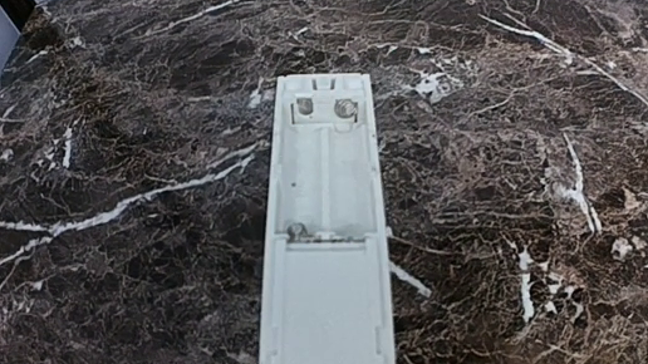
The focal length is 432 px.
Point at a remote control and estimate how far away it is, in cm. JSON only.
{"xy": [326, 341], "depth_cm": 8.8}
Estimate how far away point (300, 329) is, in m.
0.089
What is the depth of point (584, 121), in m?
0.249
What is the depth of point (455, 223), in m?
0.228
